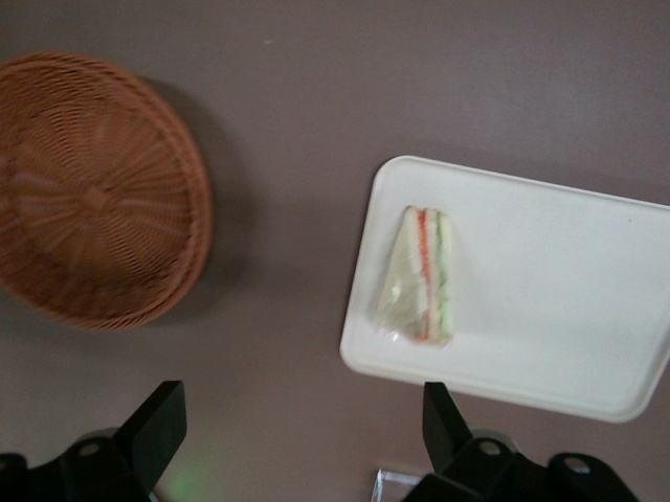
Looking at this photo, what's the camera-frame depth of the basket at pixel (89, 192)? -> ~0.461 meters.
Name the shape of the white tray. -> rectangle with rounded corners
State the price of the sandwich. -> can't tell from the photo
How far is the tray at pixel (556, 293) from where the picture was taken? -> ~0.466 meters.
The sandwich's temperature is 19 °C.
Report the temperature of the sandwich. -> 19 °C
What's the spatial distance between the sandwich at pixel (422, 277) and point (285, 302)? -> ~0.167 meters.
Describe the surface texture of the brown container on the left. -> woven, like wicker
